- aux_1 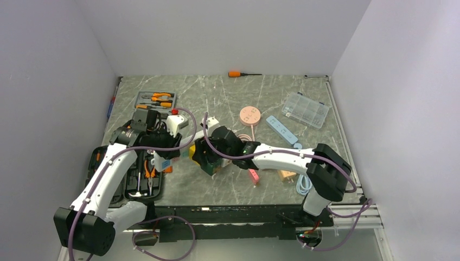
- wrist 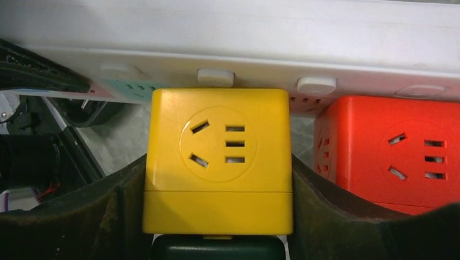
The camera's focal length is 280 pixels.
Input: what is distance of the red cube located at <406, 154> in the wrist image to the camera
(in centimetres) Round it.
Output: Around 11 cm.
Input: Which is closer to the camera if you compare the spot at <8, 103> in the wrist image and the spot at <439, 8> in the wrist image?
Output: The spot at <439, 8> in the wrist image.
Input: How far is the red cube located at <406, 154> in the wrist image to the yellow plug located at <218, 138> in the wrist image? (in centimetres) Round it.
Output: Around 7 cm.
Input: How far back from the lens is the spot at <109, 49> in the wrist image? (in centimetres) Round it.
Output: Around 10 cm.
